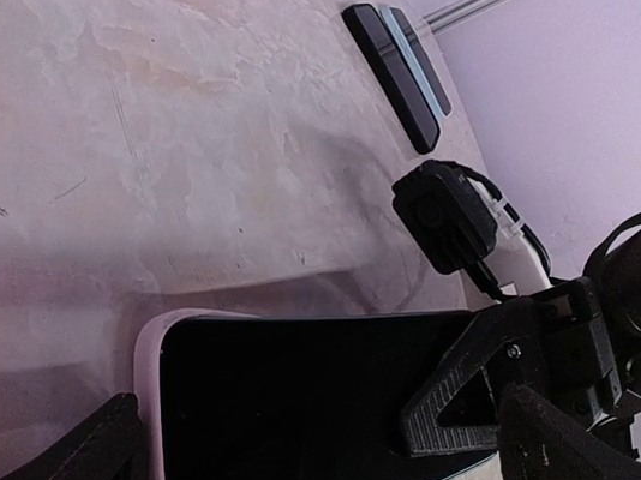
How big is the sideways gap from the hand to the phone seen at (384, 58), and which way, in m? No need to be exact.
0.06 to the right
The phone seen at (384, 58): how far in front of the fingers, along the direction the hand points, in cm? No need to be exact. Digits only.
31
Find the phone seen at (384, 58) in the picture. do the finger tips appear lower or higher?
lower
